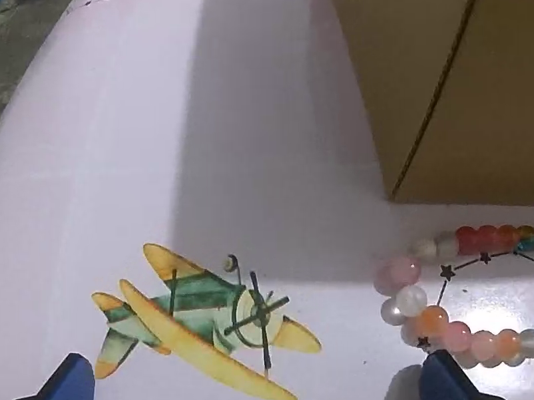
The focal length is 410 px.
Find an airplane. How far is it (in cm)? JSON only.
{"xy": [208, 315], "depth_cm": 12.1}
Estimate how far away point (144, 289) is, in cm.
12.5
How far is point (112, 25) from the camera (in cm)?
19.6
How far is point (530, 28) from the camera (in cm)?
6.9
